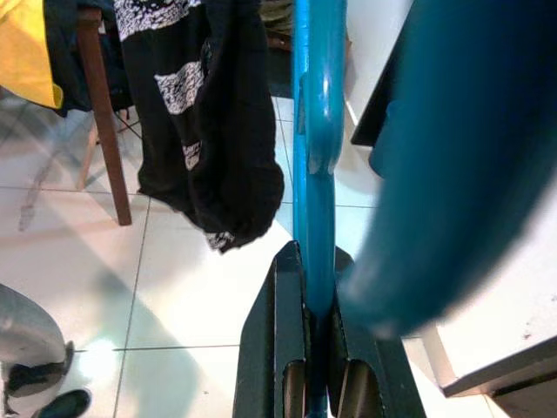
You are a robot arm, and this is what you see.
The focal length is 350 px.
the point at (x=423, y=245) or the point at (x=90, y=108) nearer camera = The point at (x=423, y=245).
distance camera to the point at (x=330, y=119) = 63 mm.
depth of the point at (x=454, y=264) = 61 mm.
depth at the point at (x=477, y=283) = 65 mm.
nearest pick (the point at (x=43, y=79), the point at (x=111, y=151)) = The point at (x=43, y=79).
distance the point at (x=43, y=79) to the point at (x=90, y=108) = 118 mm.
